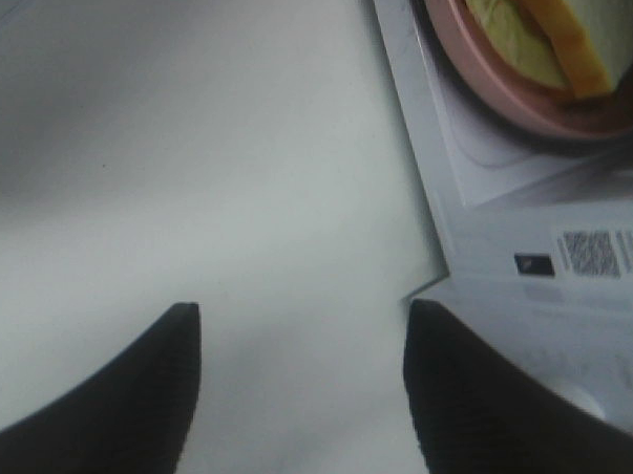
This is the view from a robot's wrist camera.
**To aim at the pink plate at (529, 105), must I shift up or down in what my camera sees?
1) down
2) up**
2)

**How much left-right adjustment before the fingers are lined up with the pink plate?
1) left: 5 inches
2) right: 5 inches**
2)

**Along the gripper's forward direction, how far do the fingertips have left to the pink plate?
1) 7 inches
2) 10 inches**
1)

